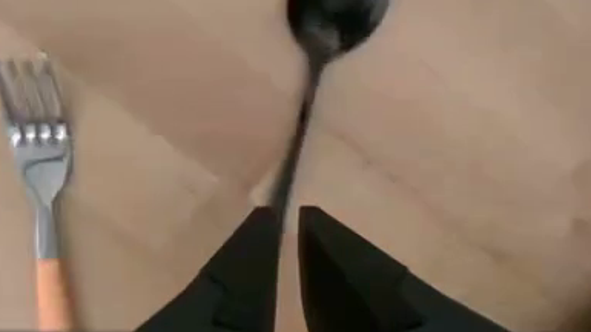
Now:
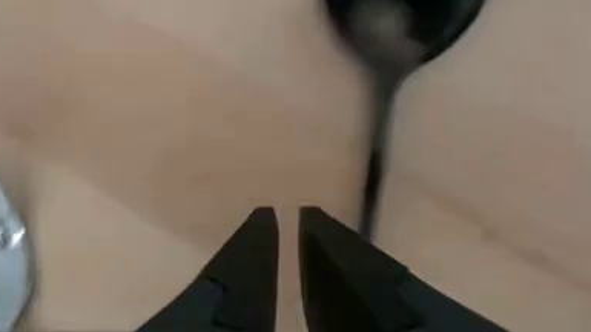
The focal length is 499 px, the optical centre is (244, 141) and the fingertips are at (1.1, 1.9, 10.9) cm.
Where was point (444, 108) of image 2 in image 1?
[350, 86]
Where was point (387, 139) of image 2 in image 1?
[313, 100]
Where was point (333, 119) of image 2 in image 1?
[282, 84]
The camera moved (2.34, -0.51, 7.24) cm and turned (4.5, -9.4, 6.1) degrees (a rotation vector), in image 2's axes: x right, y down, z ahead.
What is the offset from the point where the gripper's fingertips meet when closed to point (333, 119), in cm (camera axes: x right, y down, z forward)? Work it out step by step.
In image 1: (282, 84)
Lens distortion: small
Corrected for the turn = (282, 84) rotated by (-4.5, 9.4, -6.1) degrees = (361, 114)
Parallax in x = 361 - 333 = 28 px
Pixels from centre = 361 - 244 = 117 px
Depth = (focal length * move right - pixels from centre * move ahead) / parallax = (499 * 2.34 - 117 * 7.24) / 28 = (1167.66 - 847.08) / 28 = 320.58 / 28 = 11.4 cm
Right of the camera = (x - centre x) * depth / focal length = (333 - 244) * 11.4 / 499 = 2.0 cm
Down from the camera = (y - centre y) * depth / focal length = (119 - 141) * 11.4 / 499 = -0.5 cm
From the fingertips = (right, down, depth) - fingertips = (2.0, -0.5, 11.4) - (1.1, 1.9, 10.9) = (0.9, -2.4, 0.5) cm
If I closed now, would that point be between the fingertips? no
